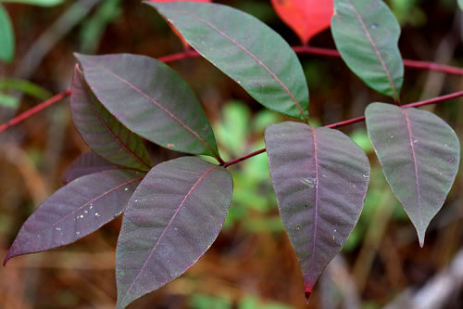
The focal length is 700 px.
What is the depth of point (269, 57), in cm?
35.6
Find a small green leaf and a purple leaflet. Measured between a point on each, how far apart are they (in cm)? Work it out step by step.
Small green leaf: pixel (415, 159), depth ≈ 30.7 cm
Purple leaflet: pixel (317, 190), depth ≈ 29.2 cm
Gap across the image ≈ 4.7 cm
Depth gap = 30.7 - 29.2 = 1.5 cm
Total distance = √(gap across the image² + depth gap²) = √(4.7² + 1.5²) = 4.9 cm
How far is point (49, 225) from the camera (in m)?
0.324
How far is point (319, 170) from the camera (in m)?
0.299
